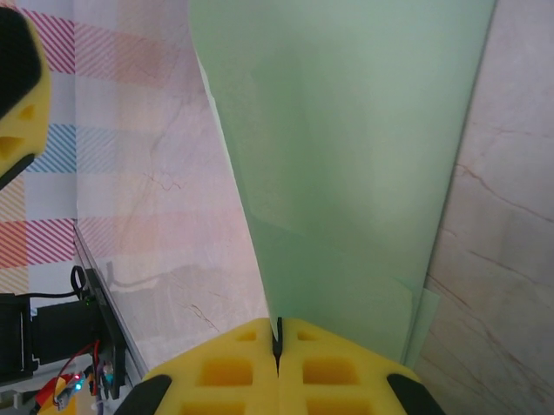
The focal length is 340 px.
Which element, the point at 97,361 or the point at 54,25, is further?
the point at 54,25

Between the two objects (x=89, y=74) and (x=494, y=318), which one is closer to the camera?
(x=494, y=318)

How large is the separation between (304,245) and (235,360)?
0.04m

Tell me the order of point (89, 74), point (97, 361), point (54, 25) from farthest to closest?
point (54, 25) → point (89, 74) → point (97, 361)

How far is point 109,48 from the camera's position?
1.102 ft

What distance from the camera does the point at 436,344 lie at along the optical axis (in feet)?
0.25

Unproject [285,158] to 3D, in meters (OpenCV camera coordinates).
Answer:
(0.003, -0.015, 0.105)

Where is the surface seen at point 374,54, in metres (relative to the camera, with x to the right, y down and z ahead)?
(0.023, -0.036, 0.081)

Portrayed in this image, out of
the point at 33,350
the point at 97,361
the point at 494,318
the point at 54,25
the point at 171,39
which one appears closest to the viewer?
the point at 494,318

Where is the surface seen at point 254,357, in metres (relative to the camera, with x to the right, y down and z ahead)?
(-0.004, 0.030, 0.069)

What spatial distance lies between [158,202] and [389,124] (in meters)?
0.18

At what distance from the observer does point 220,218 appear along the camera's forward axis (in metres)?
0.16

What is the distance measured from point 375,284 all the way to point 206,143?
0.11 meters

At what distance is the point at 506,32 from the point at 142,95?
0.24 m

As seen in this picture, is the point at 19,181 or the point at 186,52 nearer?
the point at 186,52

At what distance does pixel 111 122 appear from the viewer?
1.098 ft

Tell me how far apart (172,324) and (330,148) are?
0.17 m

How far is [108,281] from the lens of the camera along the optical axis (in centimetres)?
38.5

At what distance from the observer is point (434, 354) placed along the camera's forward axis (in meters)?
0.08

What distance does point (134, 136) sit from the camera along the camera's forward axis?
270 millimetres

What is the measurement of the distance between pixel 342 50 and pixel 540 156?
5.1 cm

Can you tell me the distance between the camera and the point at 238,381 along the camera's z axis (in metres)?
0.07

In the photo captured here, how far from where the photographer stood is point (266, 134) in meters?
0.11
